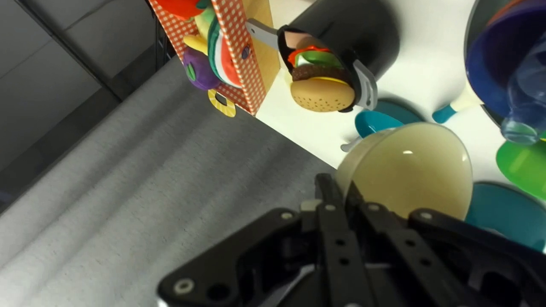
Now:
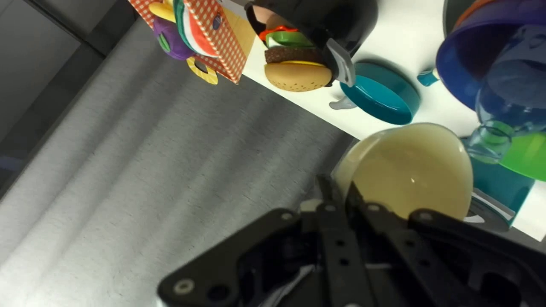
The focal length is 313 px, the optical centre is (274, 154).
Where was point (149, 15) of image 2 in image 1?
[181, 48]
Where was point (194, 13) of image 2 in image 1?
[228, 39]
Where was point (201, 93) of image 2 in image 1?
[210, 139]
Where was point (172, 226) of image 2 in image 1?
[161, 271]
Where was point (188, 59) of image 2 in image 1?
[210, 91]
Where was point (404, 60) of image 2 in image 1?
[421, 98]
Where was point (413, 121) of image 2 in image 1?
hidden
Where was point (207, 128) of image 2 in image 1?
[211, 172]
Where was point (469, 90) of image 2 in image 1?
[495, 97]
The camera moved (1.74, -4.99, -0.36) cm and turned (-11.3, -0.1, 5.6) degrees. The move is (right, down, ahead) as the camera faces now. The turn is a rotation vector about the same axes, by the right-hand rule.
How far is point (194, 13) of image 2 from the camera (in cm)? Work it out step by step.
Match in image 1: (228, 39)
Lens distortion: small
With the camera's turn undone = (228, 39) rotated by (11.3, 0.1, -5.6) degrees = (209, -32)
Parallax in y = -32 - 13 = -45 px
Pixels from centre = -32 - 154 = -186 px
Depth = (focal length × move down - pixels from centre × move ahead) / parallax = (313 × (-4.99) - (-186) × (-0.36)) / (-45) = (-1561.87 - 66.96) / (-45) = -1628.83 / (-45) = 36.2 cm
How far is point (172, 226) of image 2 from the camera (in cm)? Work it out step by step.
Match in image 1: (161, 271)
Lens distortion: small
With the camera's turn undone = (161, 271) rotated by (11.3, 0.1, -5.6) degrees = (176, 214)
Parallax in y = 214 - 226 = -12 px
Pixels from centre = 214 - 154 = 60 px
Depth = (focal length × move down - pixels from centre × move ahead) / parallax = (313 × (-4.99) - 60 × (-0.36)) / (-12) = (-1561.87 - (-21.6)) / (-12) = -1540.27 / (-12) = 128.4 cm
